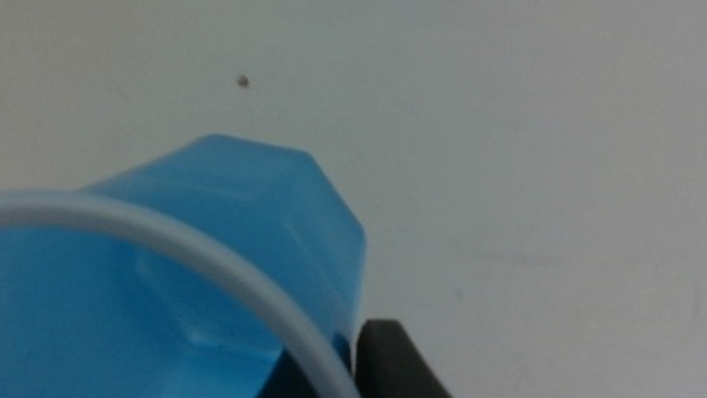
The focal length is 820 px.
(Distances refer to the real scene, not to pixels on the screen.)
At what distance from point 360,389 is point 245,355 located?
8.7cm

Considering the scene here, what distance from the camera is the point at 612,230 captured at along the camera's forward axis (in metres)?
0.240

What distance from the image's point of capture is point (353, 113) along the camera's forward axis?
0.231 m

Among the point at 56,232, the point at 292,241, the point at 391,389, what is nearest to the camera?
the point at 391,389

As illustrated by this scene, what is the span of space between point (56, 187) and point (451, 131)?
0.115 m

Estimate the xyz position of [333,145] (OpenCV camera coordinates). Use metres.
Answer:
(-0.006, -0.015, 0.233)

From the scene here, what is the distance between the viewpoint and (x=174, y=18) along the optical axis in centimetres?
22.4

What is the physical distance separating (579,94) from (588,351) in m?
0.074

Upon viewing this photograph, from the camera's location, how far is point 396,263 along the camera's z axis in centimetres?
24.0

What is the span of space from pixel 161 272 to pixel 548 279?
0.376 feet

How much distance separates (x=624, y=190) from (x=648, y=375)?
5.5 cm

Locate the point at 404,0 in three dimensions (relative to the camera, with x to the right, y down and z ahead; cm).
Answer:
(1.4, -5.5, 22.6)

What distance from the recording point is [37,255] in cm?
16.9

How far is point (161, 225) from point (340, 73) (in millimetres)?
71

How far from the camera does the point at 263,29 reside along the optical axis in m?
0.226

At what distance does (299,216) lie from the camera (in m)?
0.231

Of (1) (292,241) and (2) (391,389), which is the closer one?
(2) (391,389)

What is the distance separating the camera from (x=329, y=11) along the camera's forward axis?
0.739 ft

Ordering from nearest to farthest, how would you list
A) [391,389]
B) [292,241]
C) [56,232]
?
[391,389] → [56,232] → [292,241]

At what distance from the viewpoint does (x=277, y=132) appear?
23.1 cm

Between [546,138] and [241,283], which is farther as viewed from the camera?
[546,138]

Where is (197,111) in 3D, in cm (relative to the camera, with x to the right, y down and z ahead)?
(-4.4, -2.5, 22.9)

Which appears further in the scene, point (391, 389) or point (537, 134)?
point (537, 134)
